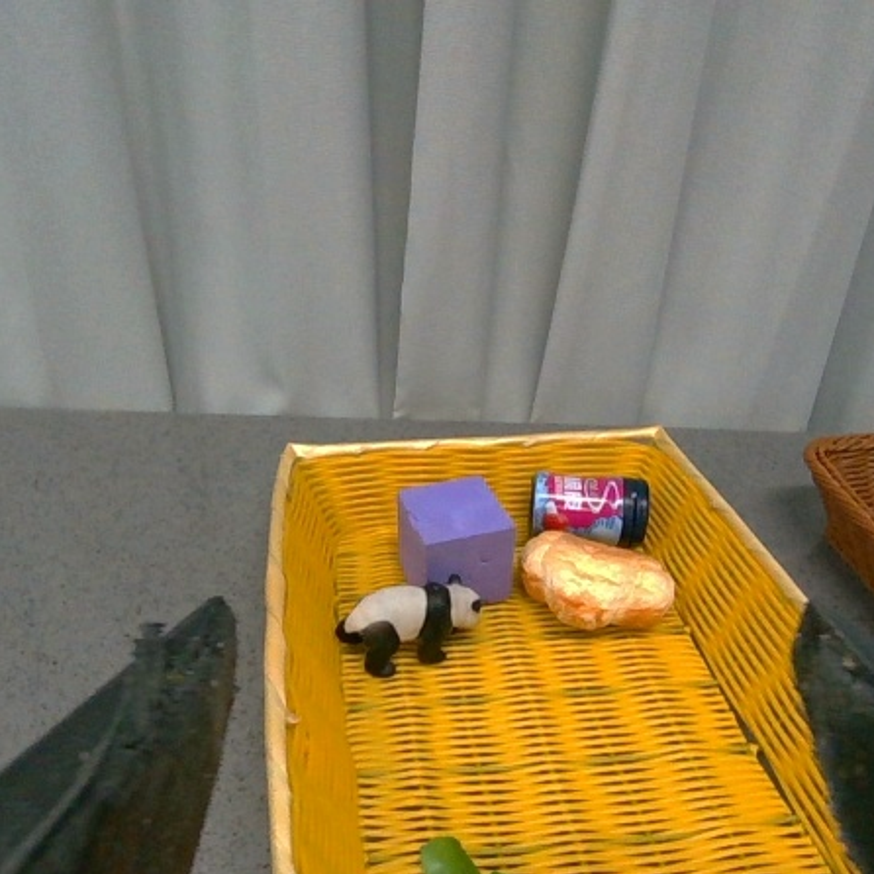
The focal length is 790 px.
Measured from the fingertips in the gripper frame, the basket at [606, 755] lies 8.0 cm to the right, 26.0 cm down and 20.2 cm forward.
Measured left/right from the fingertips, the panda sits 3.3 cm to the left.
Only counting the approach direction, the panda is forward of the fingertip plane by 25.9 cm.
